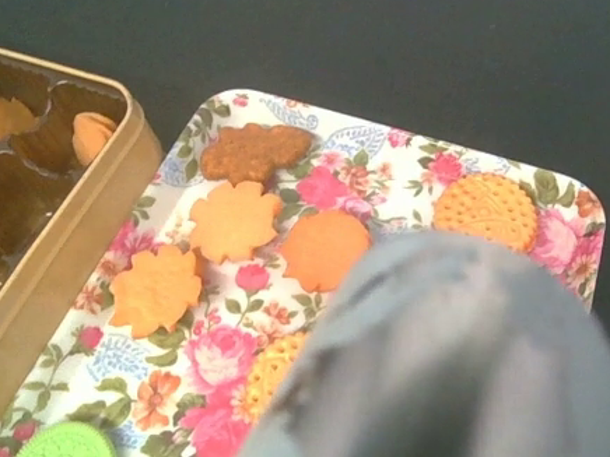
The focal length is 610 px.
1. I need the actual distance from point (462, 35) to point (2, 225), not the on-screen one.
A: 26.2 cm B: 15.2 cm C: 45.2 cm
A: 26.2 cm
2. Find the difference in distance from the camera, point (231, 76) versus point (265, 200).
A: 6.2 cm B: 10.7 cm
A: 6.2 cm
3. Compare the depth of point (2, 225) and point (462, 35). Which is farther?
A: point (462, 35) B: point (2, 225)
A: point (462, 35)
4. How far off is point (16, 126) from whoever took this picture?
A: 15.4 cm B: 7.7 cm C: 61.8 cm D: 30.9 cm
D: 30.9 cm
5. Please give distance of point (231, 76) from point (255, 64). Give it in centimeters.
1.5 cm.
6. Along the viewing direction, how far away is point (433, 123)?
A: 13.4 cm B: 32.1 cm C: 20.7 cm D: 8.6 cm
B: 32.1 cm
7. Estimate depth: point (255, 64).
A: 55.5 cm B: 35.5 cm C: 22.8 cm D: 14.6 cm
B: 35.5 cm
